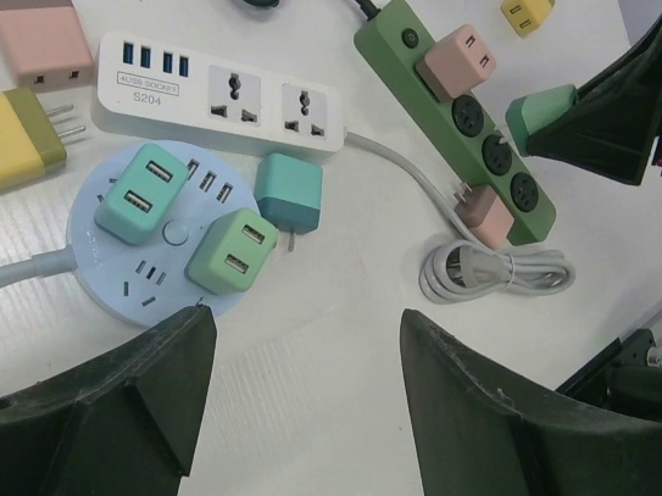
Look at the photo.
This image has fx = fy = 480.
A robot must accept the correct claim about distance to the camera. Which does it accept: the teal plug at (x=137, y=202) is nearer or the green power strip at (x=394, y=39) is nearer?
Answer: The teal plug is nearer
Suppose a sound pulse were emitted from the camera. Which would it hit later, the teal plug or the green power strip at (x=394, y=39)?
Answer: The green power strip
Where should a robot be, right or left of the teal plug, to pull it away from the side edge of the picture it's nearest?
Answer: Right
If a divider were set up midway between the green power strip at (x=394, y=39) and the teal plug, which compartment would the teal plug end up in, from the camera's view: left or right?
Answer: Left
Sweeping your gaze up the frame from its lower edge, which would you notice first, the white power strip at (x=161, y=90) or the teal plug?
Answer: The teal plug
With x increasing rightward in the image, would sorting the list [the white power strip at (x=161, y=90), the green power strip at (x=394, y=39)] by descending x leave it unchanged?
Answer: No
